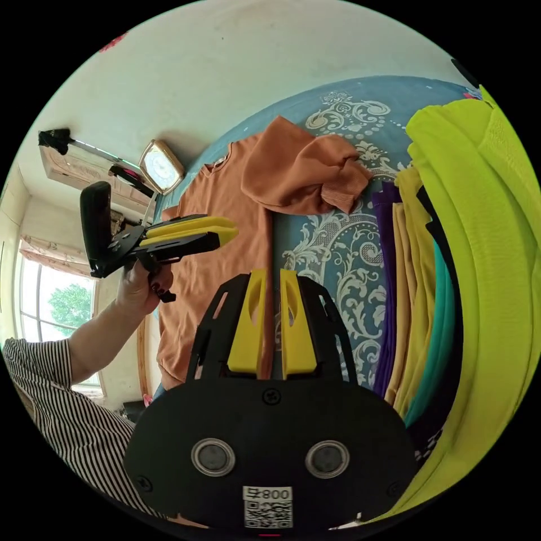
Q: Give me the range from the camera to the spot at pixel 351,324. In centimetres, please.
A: 19.9 cm
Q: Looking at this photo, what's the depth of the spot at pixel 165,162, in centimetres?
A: 74.8 cm
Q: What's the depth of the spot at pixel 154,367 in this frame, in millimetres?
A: 2063 mm
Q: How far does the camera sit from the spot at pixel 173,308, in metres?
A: 0.498 m
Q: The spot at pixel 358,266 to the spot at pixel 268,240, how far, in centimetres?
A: 16.7 cm
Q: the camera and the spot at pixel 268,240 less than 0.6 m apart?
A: yes
